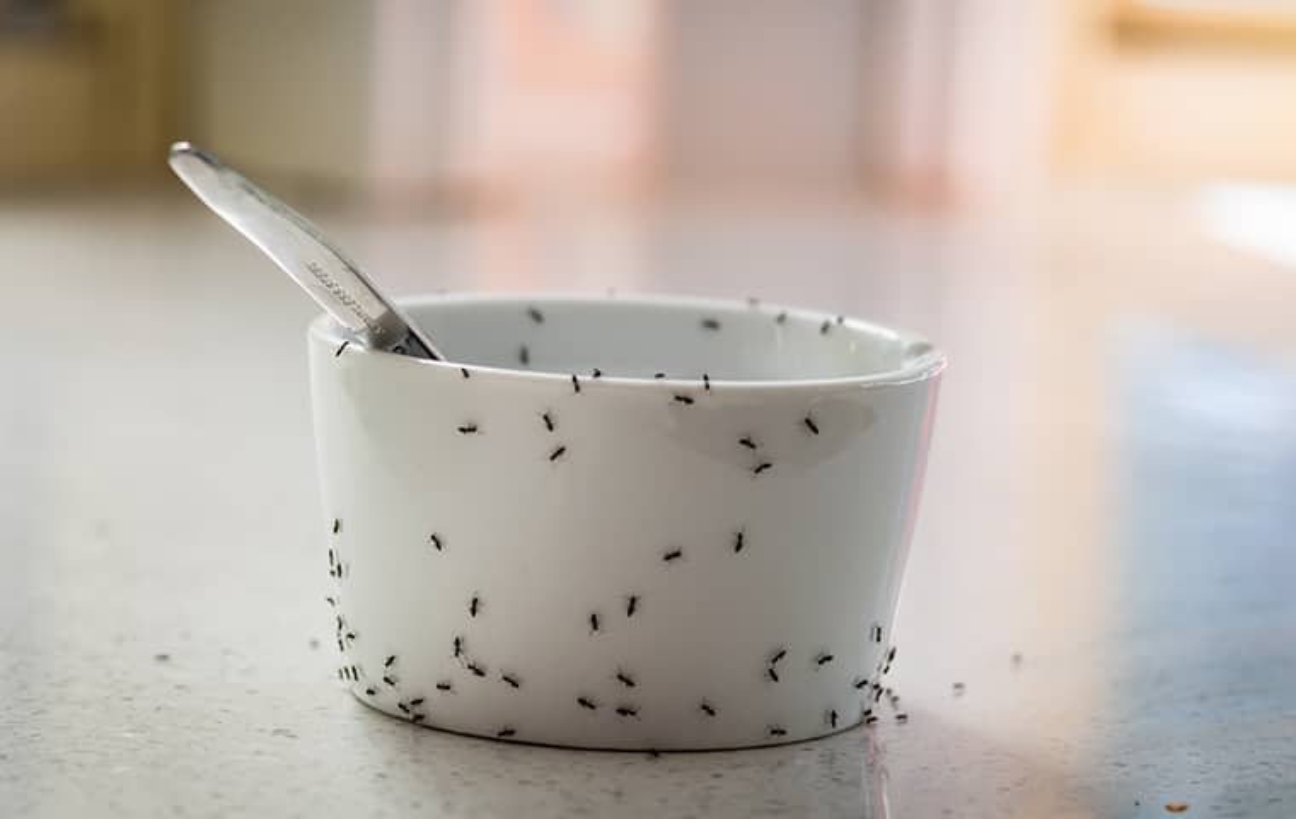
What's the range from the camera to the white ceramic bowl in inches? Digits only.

17.4

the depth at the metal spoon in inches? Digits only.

17.6

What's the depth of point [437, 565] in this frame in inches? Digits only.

17.8

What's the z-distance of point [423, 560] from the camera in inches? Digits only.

17.8

